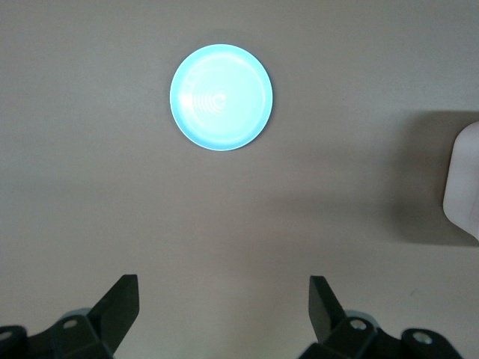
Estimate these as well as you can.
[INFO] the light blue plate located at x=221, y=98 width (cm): 18.8
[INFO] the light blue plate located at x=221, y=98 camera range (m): 0.533
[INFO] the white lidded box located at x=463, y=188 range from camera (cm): 48.6
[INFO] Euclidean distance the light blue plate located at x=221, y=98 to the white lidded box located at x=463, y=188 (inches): 17.6
